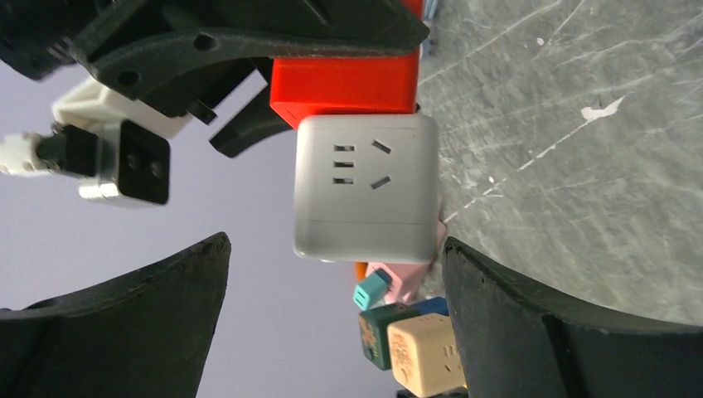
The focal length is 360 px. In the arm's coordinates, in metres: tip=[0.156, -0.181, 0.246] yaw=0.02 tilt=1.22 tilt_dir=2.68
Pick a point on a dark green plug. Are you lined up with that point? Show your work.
Dark green plug: at (379, 317)
Spot straight below the gripper: (680, 172)
Error right in the image ≈ -0.148 m
Error up in the image ≈ -0.205 m
Image right, in the arm's axes = (cos(yaw), sin(yaw)) = (cos(0.02), sin(0.02)) = (1.000, 0.020)
Image up, in the arm's axes = (-sin(yaw), cos(yaw)) = (-0.020, 1.000)
Move = error right × image right + error up × image up = -0.148 × (1.000, 0.020) + (-0.205) × (-0.020, 1.000) = (-0.144, -0.208) m
Goal = tip + move = (0.156, -0.181) + (-0.144, -0.208) = (0.012, -0.389) m
Distance to move = √((-0.144)² + (-0.208)²) = 0.253 m
Lined up (within 0.02 m)? 0.253 ≥ 0.02, so no
